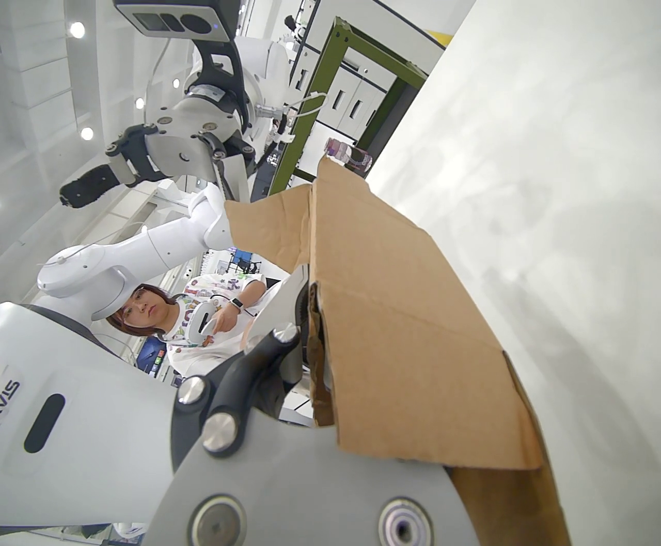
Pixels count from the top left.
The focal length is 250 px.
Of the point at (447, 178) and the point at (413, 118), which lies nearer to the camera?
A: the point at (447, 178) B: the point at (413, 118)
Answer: A
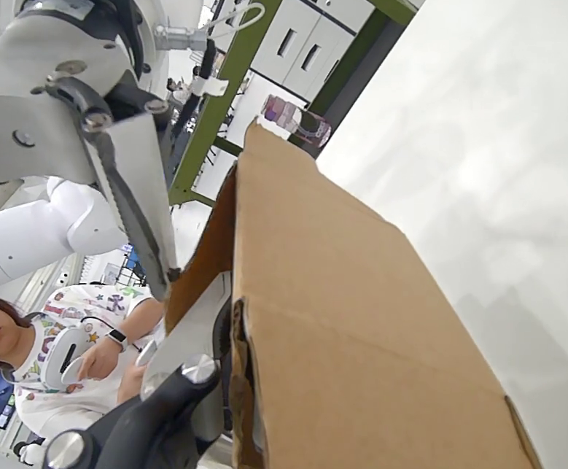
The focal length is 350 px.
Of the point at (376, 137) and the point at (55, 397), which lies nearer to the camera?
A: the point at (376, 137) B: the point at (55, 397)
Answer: A
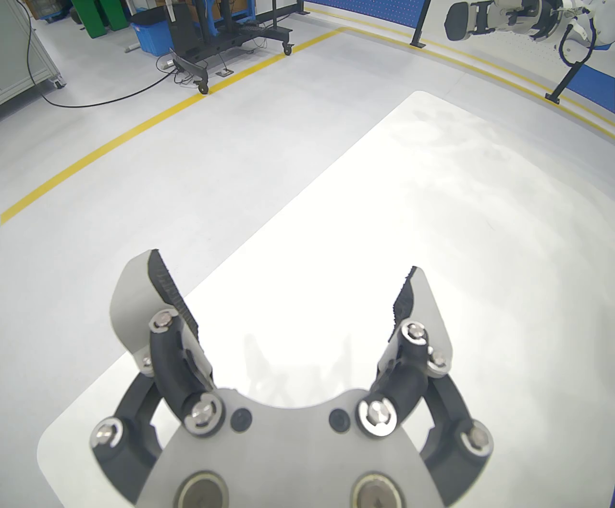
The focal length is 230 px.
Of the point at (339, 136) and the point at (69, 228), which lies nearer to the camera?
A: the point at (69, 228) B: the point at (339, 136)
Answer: A
